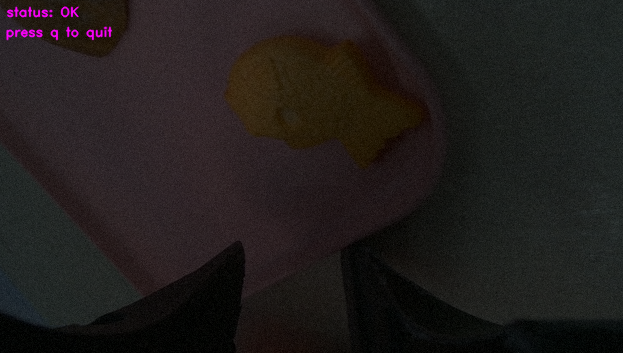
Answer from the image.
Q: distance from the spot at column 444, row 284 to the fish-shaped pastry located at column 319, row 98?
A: The actual distance between the spot at column 444, row 284 and the fish-shaped pastry located at column 319, row 98 is close to 3.3 in.
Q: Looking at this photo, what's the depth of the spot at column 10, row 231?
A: Measured from the camera, the spot at column 10, row 231 is 13.0 in away.
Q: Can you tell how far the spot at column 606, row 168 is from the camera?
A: Relative to the camera, the spot at column 606, row 168 sits at a depth of 3.7 in.
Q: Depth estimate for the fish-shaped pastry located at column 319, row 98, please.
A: The distance from the camera to the fish-shaped pastry located at column 319, row 98 is 4.2 in.
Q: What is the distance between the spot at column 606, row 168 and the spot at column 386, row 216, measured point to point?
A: In the real scene, the spot at column 606, row 168 and the spot at column 386, row 216 are separated by 2.5 in, point to point.
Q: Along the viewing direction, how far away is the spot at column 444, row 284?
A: The depth at the spot at column 444, row 284 is 5.3 in.
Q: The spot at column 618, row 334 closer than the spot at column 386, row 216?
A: Yes.
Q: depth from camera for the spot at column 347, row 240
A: The depth at the spot at column 347, row 240 is 5.6 in.
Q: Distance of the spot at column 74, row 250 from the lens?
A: The spot at column 74, row 250 sits 11.1 in from the camera.
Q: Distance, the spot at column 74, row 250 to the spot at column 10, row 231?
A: The spot at column 74, row 250 and the spot at column 10, row 231 are 3.9 in apart.
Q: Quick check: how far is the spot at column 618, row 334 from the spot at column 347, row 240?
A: The distance from the spot at column 618, row 334 to the spot at column 347, row 240 is 4.5 in.
